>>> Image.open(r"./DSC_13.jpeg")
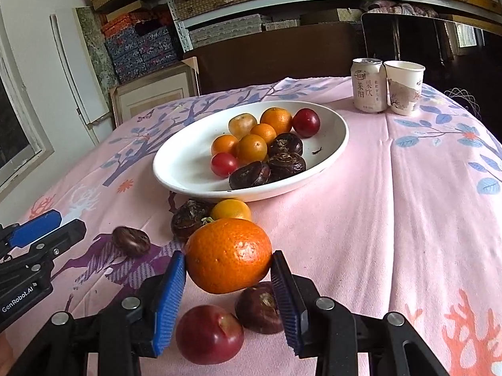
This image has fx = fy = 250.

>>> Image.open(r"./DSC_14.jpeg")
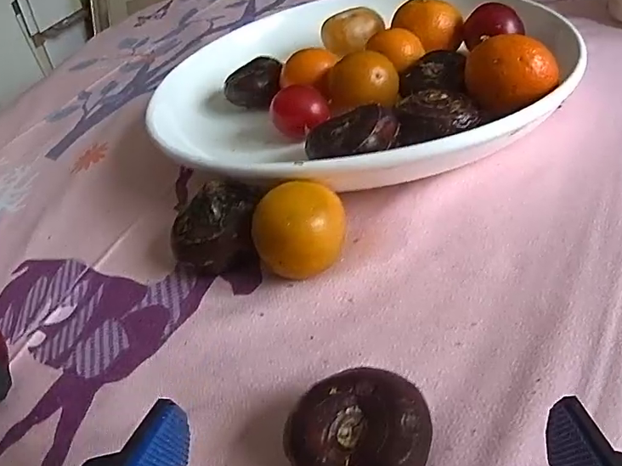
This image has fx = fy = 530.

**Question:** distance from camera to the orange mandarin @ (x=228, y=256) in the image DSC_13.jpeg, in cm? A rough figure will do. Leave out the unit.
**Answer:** 11

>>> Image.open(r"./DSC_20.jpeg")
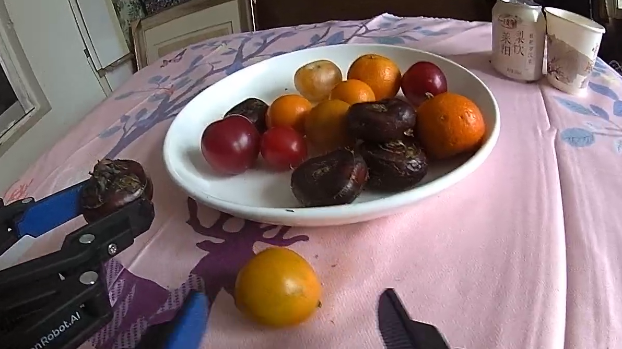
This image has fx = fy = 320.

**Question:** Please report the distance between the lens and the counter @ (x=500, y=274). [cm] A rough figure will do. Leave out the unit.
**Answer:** 14

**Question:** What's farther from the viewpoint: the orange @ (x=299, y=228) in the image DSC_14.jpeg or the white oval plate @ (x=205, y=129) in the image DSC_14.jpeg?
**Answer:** white oval plate

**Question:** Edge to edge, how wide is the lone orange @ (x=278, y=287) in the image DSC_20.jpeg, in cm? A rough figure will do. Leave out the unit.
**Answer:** 4

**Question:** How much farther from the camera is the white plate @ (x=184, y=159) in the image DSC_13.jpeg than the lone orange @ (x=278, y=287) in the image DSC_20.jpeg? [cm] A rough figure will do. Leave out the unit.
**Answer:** 22

